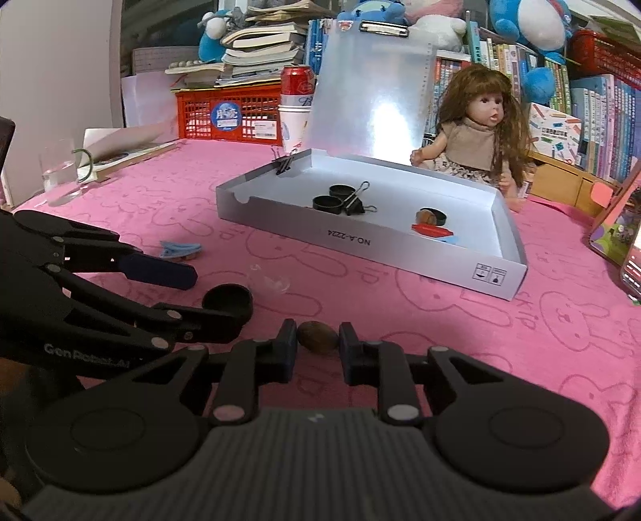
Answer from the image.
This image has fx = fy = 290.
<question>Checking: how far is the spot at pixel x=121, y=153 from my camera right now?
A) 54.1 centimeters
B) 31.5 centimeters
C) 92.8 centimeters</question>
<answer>A</answer>
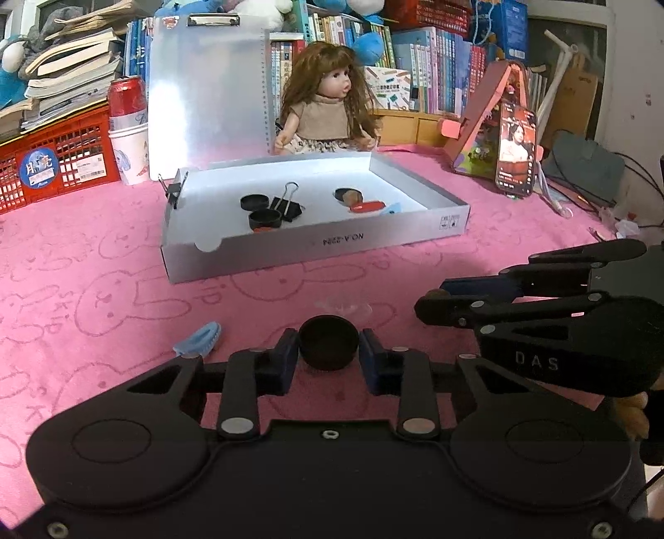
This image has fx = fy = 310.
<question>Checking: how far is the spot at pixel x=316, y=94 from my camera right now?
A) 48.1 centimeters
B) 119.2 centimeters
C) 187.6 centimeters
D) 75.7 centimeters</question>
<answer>A</answer>
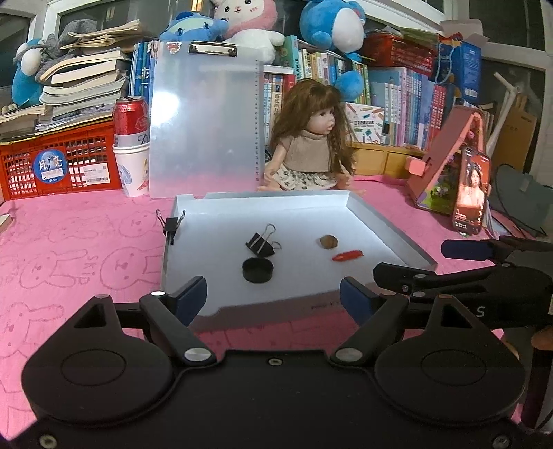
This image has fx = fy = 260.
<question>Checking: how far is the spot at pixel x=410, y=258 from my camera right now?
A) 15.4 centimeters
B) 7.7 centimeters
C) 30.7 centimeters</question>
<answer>C</answer>
